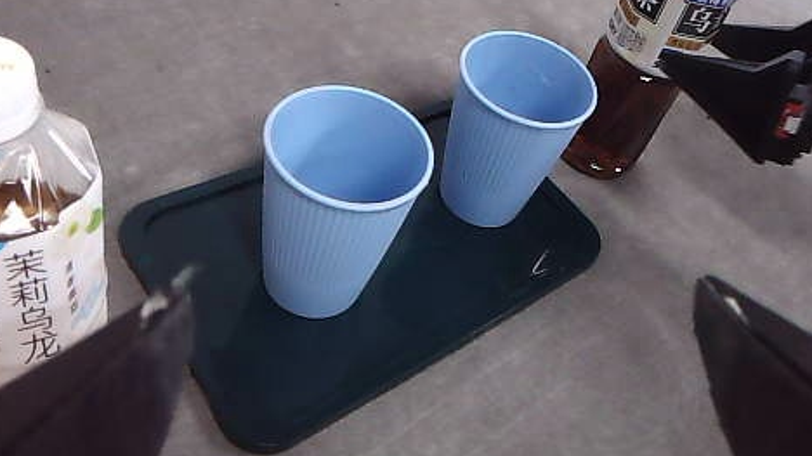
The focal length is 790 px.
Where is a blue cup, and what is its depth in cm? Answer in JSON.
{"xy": [349, 156], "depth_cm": 43.0}
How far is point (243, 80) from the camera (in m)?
0.557
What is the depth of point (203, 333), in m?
0.407
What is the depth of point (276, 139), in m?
0.385
